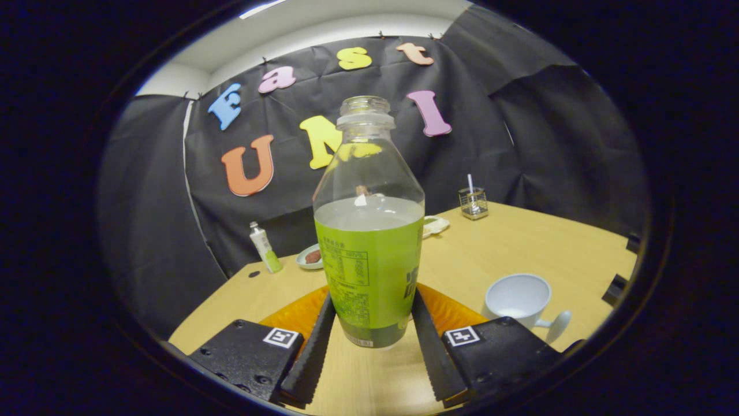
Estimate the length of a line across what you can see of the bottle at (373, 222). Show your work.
Real size ≈ 5.6 cm
Opposite edges: (314, 222), (422, 222)
Size in the image = 422 - 314 = 108 px
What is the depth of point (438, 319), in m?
0.087
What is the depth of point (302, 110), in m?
0.729
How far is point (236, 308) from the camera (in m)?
0.326
